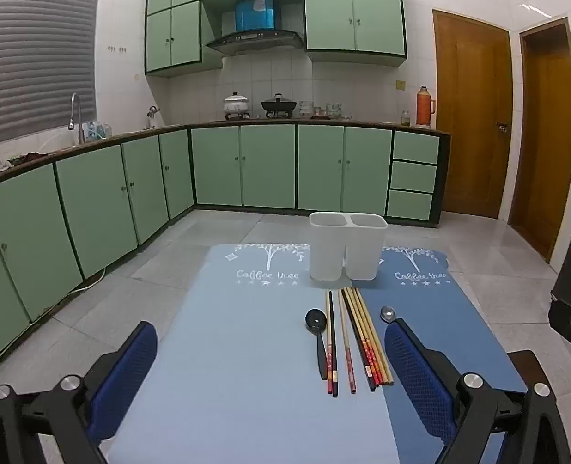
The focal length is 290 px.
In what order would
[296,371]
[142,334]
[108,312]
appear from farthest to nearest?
[108,312]
[296,371]
[142,334]

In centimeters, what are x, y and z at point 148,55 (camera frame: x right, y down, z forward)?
(-129.0, -172.6, 210.7)

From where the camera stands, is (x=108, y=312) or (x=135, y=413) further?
(x=108, y=312)

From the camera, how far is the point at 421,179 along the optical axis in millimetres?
2006

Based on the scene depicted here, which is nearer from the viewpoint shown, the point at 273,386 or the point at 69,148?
the point at 273,386

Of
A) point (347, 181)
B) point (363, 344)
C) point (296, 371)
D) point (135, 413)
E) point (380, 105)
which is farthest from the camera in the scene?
point (380, 105)

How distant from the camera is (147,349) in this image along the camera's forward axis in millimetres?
93

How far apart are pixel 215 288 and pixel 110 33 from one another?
2.511m

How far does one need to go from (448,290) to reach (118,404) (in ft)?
2.029

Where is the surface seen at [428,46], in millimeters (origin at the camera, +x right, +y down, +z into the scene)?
(1356, -1726, 1975)

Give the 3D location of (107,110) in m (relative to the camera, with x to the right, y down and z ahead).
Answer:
(-1.461, -1.030, 1.861)

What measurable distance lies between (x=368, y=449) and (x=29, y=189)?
1.513 meters

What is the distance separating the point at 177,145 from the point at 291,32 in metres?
1.315

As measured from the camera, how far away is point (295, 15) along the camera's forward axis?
2.117 metres

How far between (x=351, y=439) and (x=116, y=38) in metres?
2.873

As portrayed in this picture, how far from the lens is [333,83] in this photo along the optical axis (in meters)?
2.339

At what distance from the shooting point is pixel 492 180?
2317mm

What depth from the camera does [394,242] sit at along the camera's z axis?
6.220ft

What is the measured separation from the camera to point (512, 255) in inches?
66.55

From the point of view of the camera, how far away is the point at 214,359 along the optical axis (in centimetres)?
37.5

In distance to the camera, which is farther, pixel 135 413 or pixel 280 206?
pixel 280 206

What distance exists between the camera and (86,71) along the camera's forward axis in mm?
1523

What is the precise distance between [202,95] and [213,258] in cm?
255.5
